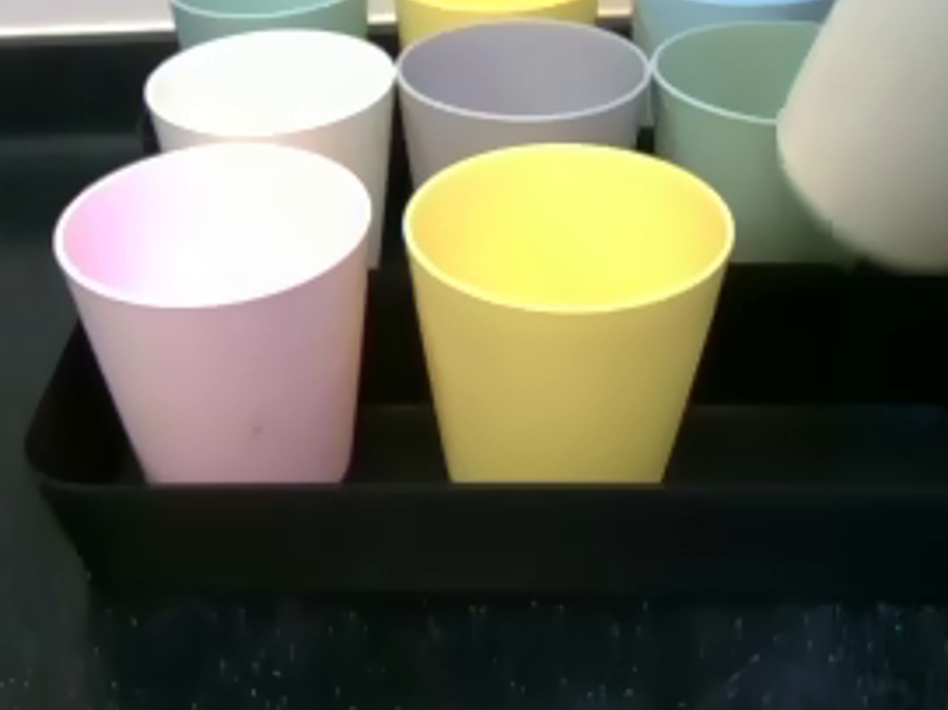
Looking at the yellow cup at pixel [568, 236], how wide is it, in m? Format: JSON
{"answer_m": 0.061}
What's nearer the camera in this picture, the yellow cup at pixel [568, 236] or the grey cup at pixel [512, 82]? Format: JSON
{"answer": "yellow cup"}
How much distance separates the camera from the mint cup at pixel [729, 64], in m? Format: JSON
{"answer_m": 0.342}
